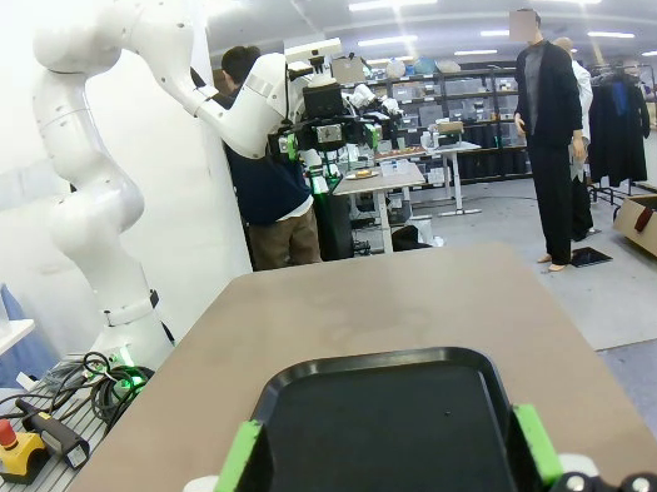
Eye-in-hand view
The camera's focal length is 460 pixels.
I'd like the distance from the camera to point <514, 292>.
around 0.624m
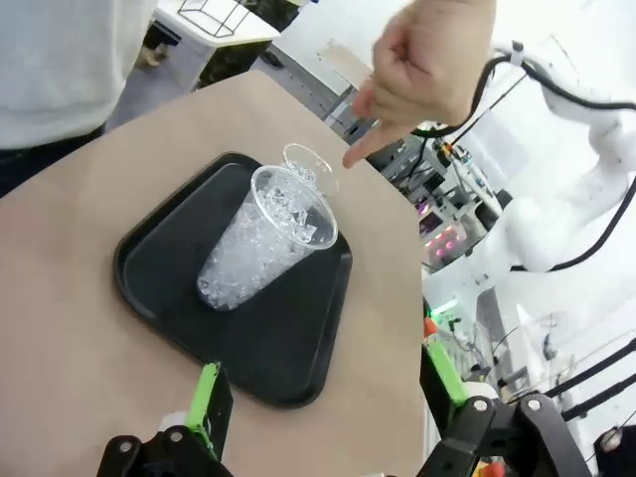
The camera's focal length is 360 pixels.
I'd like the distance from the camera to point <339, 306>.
around 0.497m
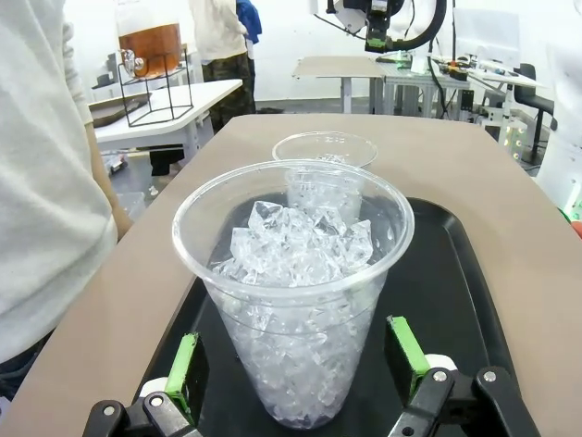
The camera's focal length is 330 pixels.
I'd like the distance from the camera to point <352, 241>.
around 0.147m
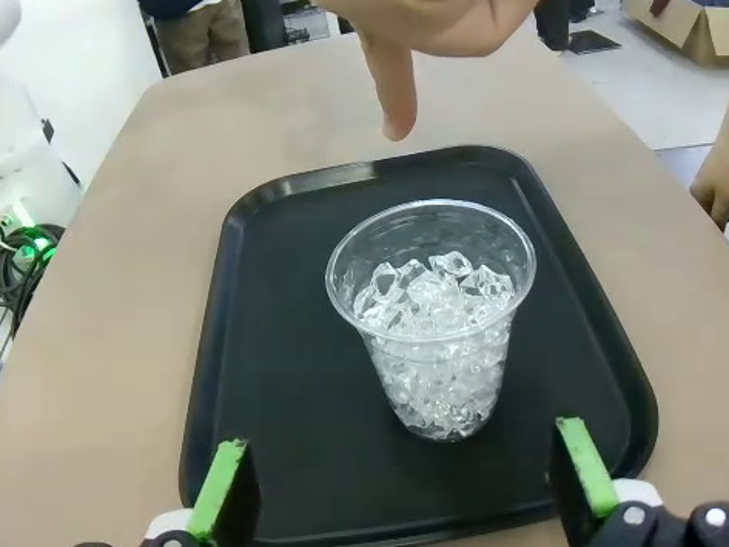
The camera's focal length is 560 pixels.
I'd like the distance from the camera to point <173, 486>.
around 0.290m
